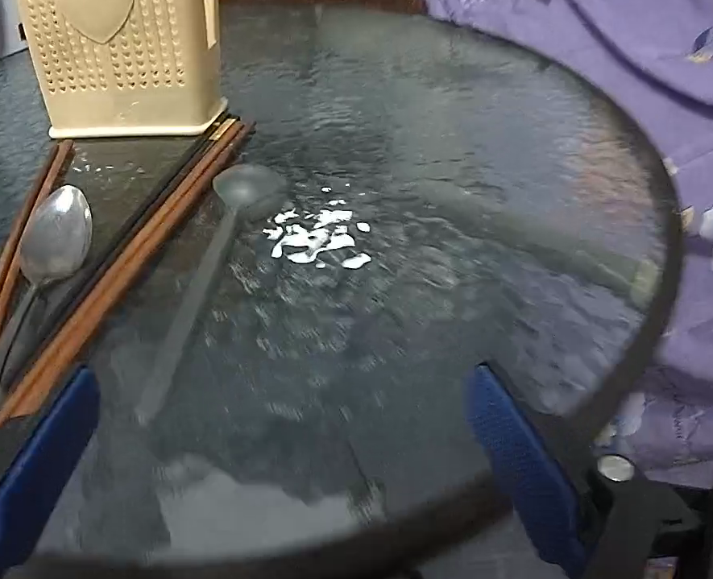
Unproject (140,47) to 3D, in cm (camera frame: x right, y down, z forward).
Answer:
(-13.5, -15.3, 26.6)

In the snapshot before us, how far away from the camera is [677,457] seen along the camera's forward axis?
1.717 ft

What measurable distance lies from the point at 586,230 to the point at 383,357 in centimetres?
14.5

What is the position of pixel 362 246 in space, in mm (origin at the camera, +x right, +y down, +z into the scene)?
(3, -20, 232)

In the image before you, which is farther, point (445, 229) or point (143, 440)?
point (445, 229)

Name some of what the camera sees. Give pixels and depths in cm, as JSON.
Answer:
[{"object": "table", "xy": [442, 150], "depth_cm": 31.0}, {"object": "translucent grey spoon", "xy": [202, 270], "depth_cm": 21.3}, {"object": "steel spoon", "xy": [51, 240], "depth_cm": 20.1}]

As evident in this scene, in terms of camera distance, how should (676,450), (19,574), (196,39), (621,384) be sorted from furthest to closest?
(676,450), (196,39), (621,384), (19,574)

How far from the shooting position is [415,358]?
0.185 meters

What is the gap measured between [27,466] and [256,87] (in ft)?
1.224

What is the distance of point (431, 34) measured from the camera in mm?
542

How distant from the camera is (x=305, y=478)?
14.7 cm

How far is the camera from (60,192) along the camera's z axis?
0.703 ft

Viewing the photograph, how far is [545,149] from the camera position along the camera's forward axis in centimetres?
32.1

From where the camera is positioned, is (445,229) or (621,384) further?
(445,229)

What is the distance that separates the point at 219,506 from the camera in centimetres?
13.6

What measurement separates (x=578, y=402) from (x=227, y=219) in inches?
7.21

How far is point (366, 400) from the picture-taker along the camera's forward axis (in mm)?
170

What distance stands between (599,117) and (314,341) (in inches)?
13.21
